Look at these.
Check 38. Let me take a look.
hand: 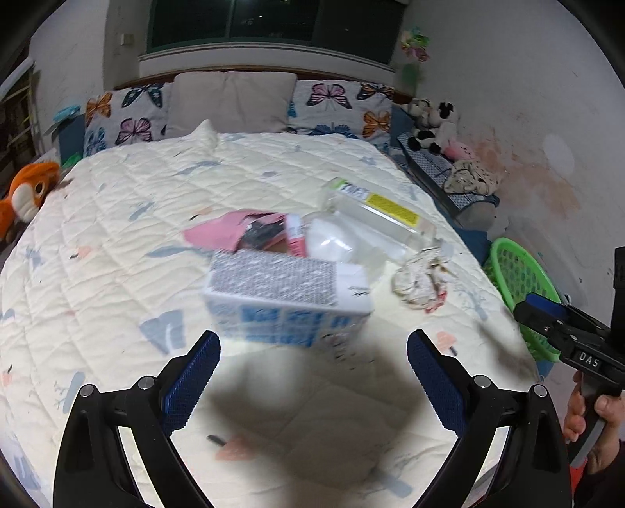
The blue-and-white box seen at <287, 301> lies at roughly 5.5 inches from the camera.
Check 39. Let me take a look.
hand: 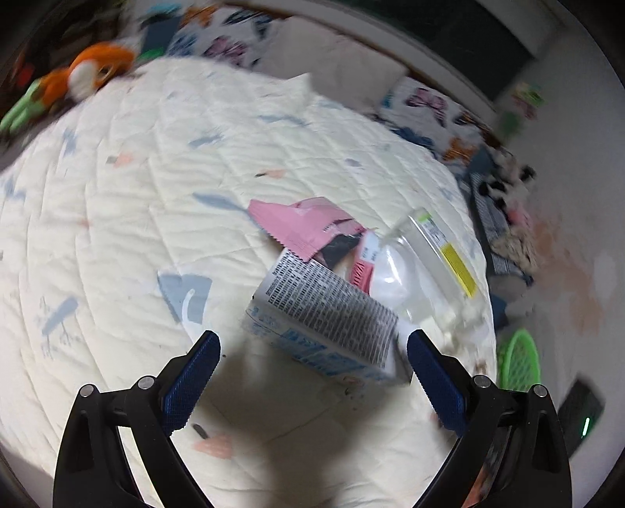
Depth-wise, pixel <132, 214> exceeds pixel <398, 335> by 1.3 inches.
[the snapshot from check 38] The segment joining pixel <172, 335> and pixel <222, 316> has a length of 2.5 inches.
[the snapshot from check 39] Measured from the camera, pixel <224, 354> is 6.0 inches away.
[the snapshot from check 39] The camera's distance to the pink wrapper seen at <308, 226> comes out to 5.5 inches.
